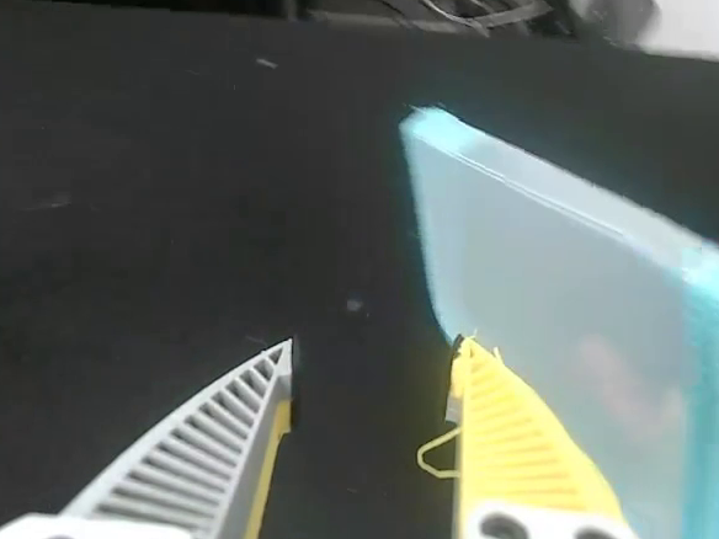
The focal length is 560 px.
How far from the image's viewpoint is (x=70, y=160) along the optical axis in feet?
1.265

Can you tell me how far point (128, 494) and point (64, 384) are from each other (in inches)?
10.41

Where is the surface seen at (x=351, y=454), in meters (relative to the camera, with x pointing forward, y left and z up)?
(0.306, 0.004, -0.100)

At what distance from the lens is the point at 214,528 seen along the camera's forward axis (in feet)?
0.247

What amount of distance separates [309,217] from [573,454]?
0.987 ft

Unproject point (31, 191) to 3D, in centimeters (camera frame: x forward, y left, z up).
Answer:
(37.0, 21.8, 5.2)

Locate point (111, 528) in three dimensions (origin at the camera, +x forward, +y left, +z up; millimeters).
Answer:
(70, 31, -32)

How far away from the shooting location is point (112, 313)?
0.333 metres

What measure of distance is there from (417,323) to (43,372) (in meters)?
0.217

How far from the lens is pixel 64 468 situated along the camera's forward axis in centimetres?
28.8

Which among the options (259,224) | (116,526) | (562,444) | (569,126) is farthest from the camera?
(569,126)

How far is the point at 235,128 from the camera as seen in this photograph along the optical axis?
416mm

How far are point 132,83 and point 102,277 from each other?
6.78 inches

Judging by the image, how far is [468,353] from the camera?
132 mm

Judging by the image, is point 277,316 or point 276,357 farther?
point 277,316

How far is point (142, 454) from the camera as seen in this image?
86 mm

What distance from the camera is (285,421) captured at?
0.114 meters

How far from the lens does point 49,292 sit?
1.098ft

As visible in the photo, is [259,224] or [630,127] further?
[630,127]

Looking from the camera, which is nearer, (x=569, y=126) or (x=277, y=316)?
(x=277, y=316)

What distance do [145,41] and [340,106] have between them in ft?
0.557

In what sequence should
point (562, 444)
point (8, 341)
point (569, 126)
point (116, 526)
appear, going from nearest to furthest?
point (116, 526) < point (562, 444) < point (8, 341) < point (569, 126)

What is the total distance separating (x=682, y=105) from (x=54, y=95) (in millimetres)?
507
